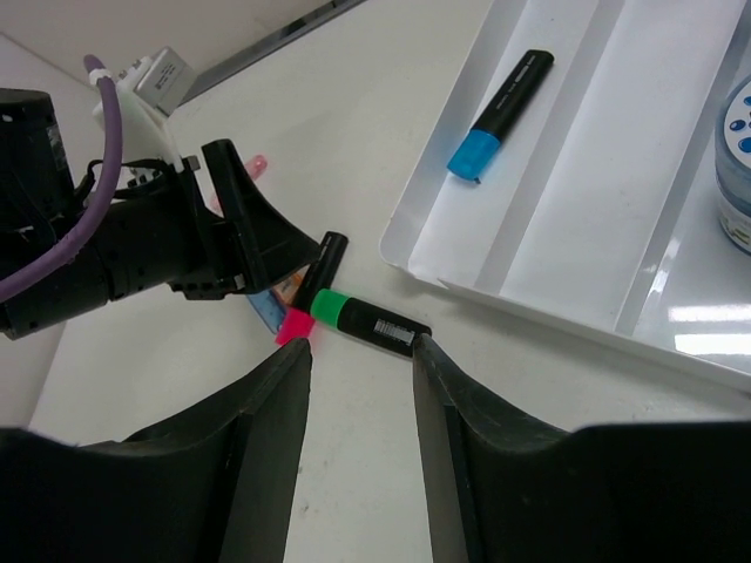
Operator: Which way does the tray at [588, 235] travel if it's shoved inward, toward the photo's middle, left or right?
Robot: left
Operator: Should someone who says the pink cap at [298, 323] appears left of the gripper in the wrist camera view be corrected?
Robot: no
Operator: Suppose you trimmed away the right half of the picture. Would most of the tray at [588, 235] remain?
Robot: no
